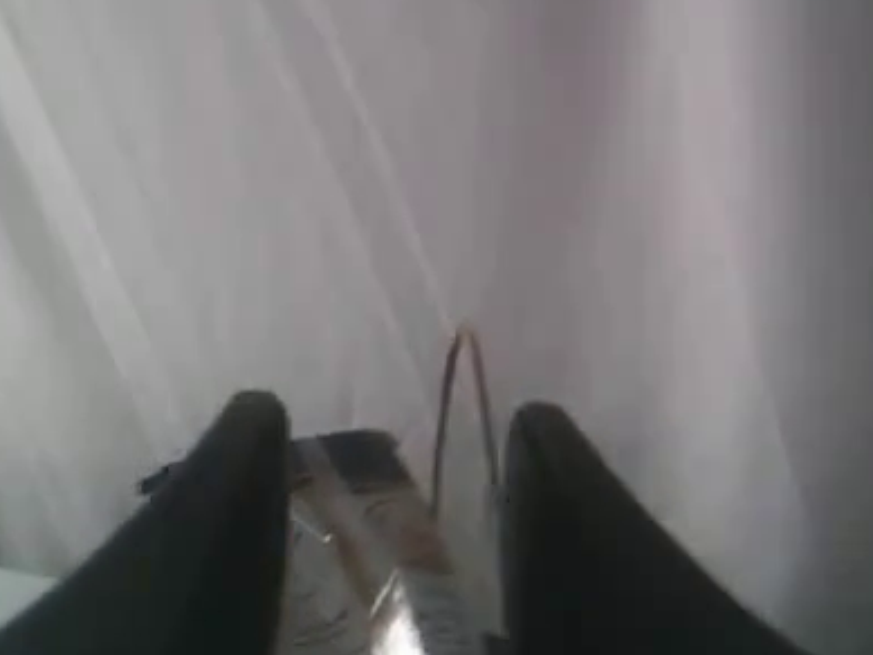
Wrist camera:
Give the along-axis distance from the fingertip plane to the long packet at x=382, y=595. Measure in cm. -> roughly 15.5 centimetres
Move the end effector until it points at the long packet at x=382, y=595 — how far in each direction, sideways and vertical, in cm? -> 0.2 centimetres left / 14.7 centimetres down
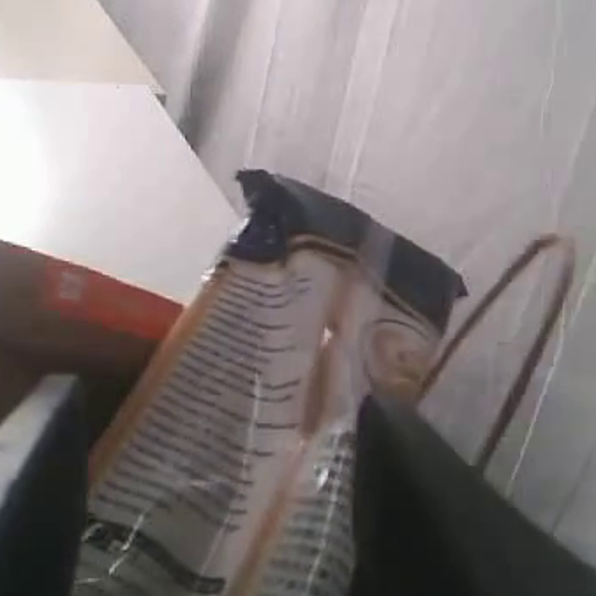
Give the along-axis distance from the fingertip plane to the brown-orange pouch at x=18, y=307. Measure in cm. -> roughly 11.1 centimetres
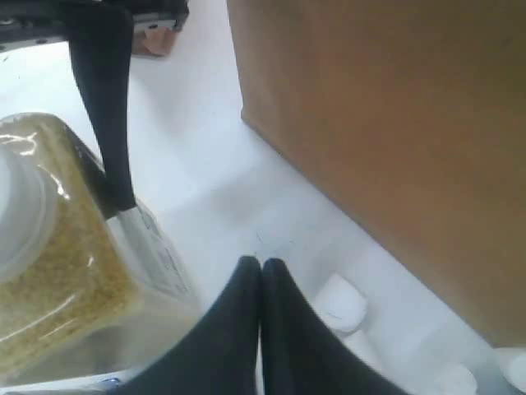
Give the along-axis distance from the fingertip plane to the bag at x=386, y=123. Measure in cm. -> roughly 4.4 centimetres
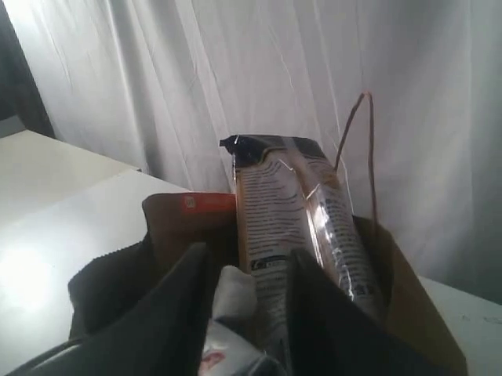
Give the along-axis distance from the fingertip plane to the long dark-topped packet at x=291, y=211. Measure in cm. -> roughly 13.5 centimetres
